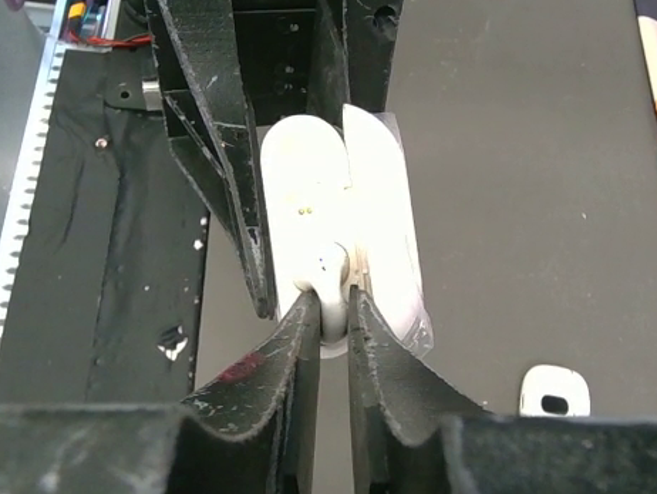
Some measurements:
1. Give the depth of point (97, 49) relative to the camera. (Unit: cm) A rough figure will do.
Around 41 centimetres
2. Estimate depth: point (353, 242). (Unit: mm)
Around 149 millimetres
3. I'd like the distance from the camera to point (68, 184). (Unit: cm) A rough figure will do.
Around 38 centimetres
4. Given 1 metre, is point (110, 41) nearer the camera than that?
Yep
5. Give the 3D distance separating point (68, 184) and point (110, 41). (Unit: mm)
Around 116 millimetres
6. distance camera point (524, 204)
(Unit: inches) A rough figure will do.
Around 17 inches
